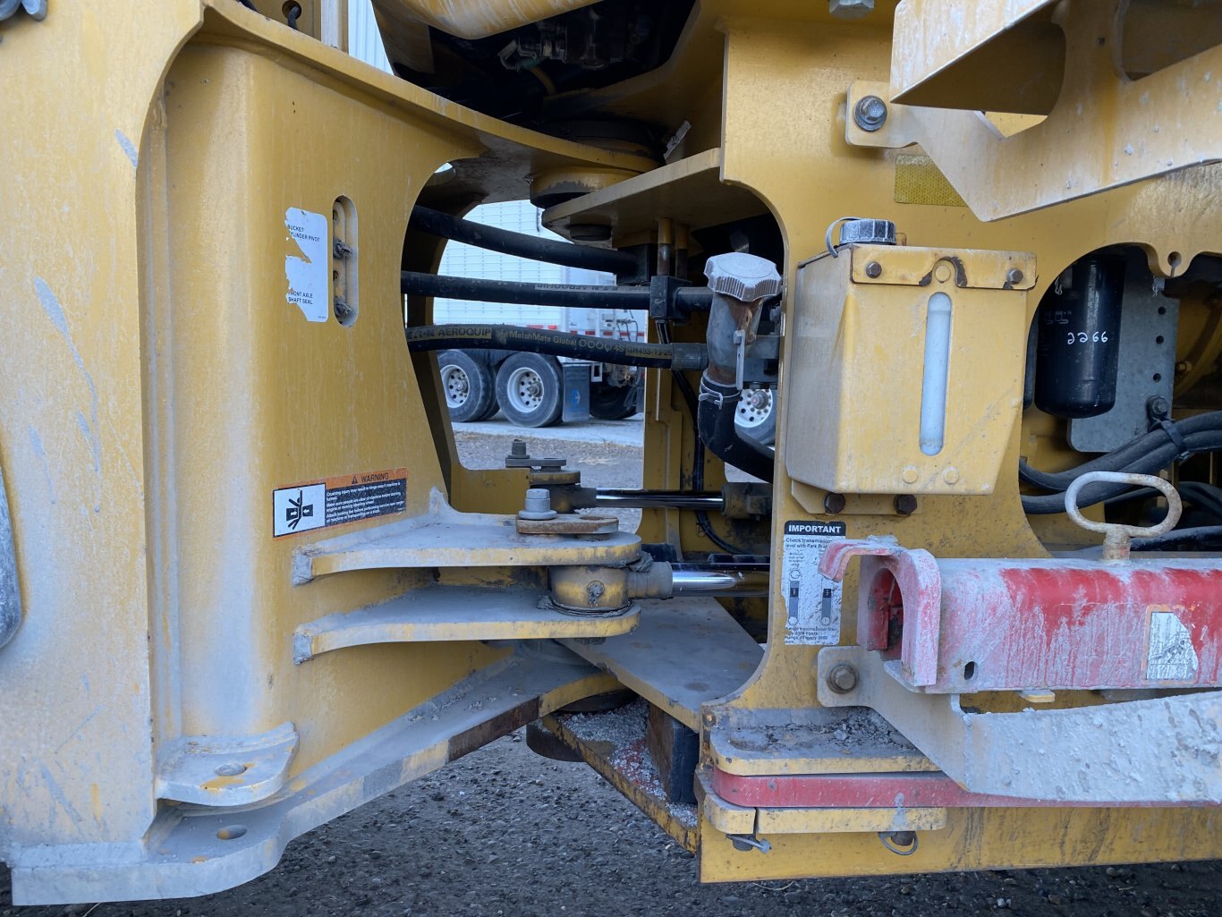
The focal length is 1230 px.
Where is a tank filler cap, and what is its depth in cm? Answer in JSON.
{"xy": [742, 276], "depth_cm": 134.0}
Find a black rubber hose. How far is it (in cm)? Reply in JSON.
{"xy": [543, 292], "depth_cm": 187.8}
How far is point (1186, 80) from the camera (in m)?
1.07
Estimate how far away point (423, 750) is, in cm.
145.3
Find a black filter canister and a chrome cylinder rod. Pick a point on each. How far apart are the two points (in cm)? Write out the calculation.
Black filter canister: at (1081, 339), depth ≈ 152.7 cm
Chrome cylinder rod: at (718, 580), depth ≈ 185.5 cm
Difference across the image ≈ 53.4 cm
Depth difference = 185.5 - 152.7 = 32.8 cm
Straight-line distance = √(difference across the image² + depth difference²) = √(53.4² + 32.8²) = 62.7 cm
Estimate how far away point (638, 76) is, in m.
1.75
